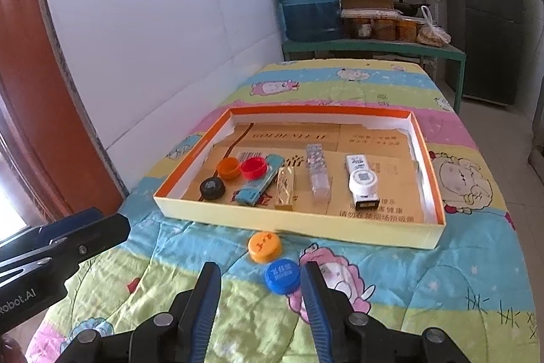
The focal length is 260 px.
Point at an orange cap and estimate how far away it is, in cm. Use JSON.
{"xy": [264, 246], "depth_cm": 23.4}
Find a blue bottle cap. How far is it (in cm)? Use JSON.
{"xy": [283, 277], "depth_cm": 20.7}
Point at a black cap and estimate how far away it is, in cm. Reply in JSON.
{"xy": [212, 188], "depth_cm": 30.7}
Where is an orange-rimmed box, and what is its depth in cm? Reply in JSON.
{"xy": [424, 234], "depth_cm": 19.6}
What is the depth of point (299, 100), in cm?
48.9
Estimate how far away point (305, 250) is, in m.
0.237
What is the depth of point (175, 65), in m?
0.420
